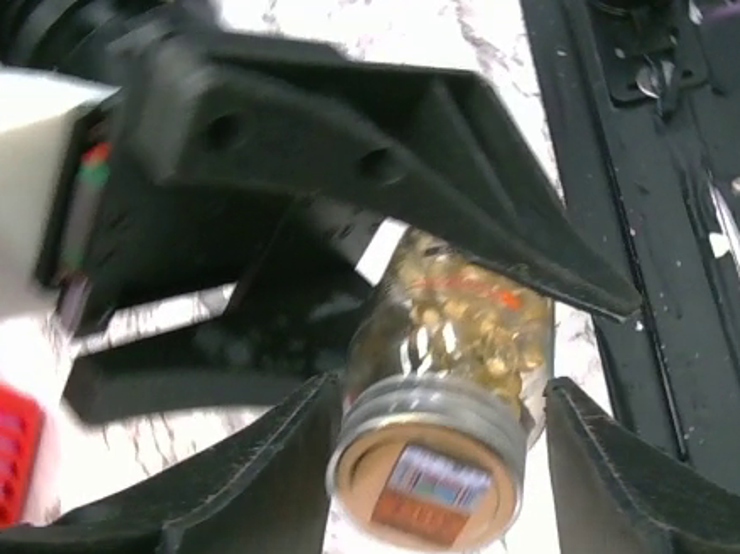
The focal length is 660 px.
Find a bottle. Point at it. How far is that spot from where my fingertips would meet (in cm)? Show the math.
Where the fingertips would meet: at (442, 395), depth ~ 14.9 cm
Bottle: at (450, 363), depth ~ 13.6 cm
Ahead = object depth - fingertip depth = 13.6 - 14.9 = -1.3 cm
Right of the fingertips ~ 0.2 cm
Down from the fingertips ~ -0.8 cm
Total distance = sqrt(ahead**2 + right**2 + down**2) = sqrt((-1.3)**2 + 0.2**2 + (-0.8)**2) = 1.5 cm
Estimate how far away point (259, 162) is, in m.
0.12
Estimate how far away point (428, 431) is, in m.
0.12
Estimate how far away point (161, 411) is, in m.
0.16
